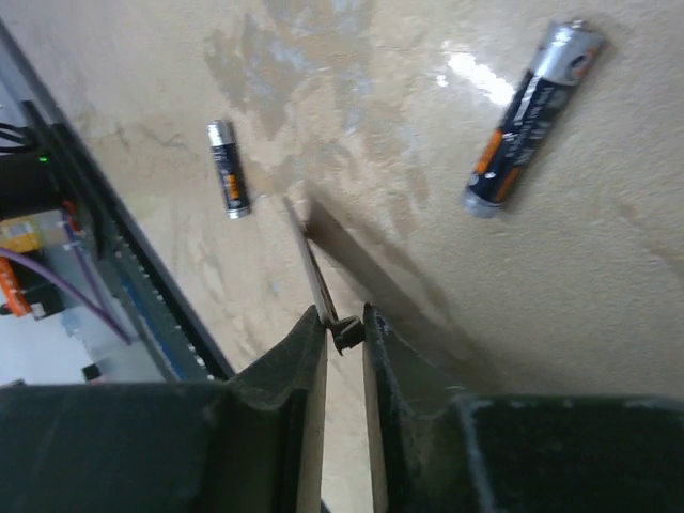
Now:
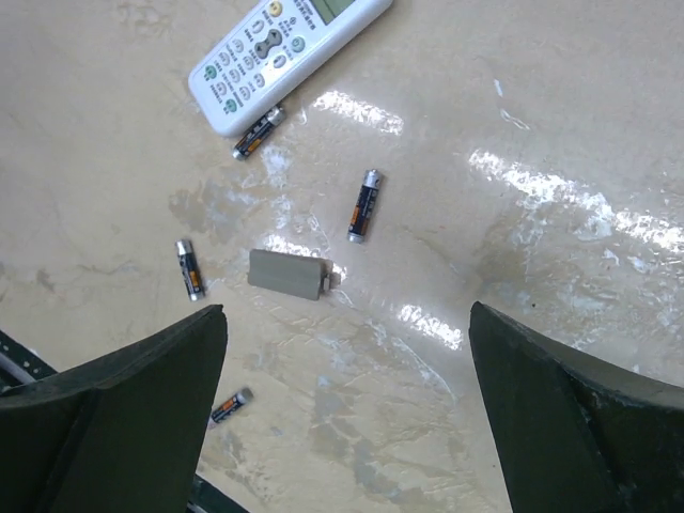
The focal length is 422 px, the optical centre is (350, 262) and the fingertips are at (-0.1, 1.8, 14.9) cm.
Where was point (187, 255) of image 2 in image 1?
[225, 148]
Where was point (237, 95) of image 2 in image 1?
out of view
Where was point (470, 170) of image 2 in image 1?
out of view
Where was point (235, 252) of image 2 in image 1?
[283, 157]
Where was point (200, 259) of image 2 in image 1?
[242, 154]
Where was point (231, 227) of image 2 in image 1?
[279, 112]
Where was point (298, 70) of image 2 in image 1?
out of view
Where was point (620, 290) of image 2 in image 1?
out of view
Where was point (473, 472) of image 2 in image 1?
out of view
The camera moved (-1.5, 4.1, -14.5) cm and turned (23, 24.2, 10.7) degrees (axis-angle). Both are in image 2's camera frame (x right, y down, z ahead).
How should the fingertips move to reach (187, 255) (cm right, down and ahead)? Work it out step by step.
Same point in image 1: (225, 148)
Lens distortion: small
With the camera's turn undone = (225, 148) rotated by (-23, -24.2, -10.7) degrees = (-17, 367)
Shift in x = -17 - 187 = -204 px
Pixels from centre = -17 - 350 = -367 px
Depth = (focal length * move right - pixels from centre * move ahead) / shift = (422 * (-1.5) - (-367) * (-14.5)) / (-204) = (-633 - 5321.5) / (-204) = -5954.5 / (-204) = 29.2 cm
Right of the camera = (x - centre x) * depth / focal length = (187 - 350) * 29.2 / 422 = -11.3 cm
Down from the camera = (y - centre y) * depth / focal length = (255 - 262) * 29.2 / 422 = -0.5 cm
From the fingertips = (right, down, depth) - fingertips = (-11.3, -0.5, 29.2) - (-0.1, 1.8, 14.9) = (-11.2, -2.3, 14.3) cm
Would closing now pinch that exact spot? no
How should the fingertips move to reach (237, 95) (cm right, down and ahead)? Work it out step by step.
Same point in image 1: out of view, so can't triangulate
Depth by eye ≈ 24.7 cm
Right of the camera ≈ -6.7 cm
Down from the camera ≈ -9.9 cm
From the fingertips = (right, down, depth) - fingertips = (-6.7, -9.9, 24.7) - (-0.1, 1.8, 14.9) = (-6.6, -11.7, 9.8) cm
Would closing now pinch that exact spot? no
